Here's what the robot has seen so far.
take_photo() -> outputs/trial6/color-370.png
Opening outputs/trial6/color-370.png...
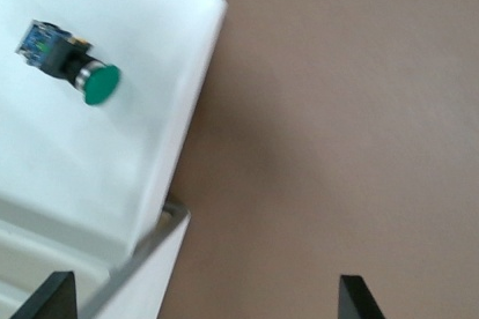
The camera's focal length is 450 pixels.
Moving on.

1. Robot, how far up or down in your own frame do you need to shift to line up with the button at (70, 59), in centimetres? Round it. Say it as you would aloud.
up by nine centimetres
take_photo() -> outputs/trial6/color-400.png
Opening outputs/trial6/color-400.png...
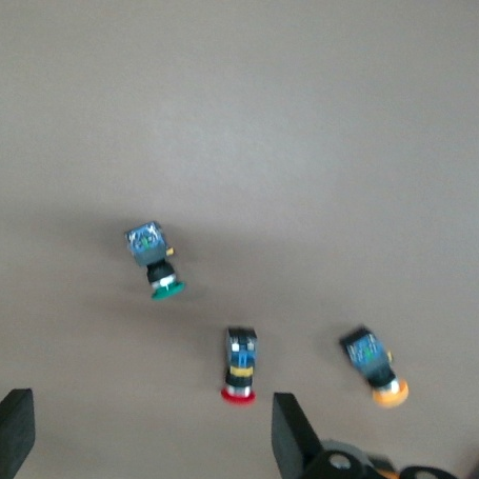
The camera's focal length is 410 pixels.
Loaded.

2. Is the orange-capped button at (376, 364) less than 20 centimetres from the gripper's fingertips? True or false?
false
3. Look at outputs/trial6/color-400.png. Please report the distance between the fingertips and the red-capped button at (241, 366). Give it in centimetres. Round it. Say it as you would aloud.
twenty-eight centimetres
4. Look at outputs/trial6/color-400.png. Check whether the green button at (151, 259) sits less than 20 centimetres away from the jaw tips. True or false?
false
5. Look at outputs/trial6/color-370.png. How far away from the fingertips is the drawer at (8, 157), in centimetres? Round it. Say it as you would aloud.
thirty-one centimetres
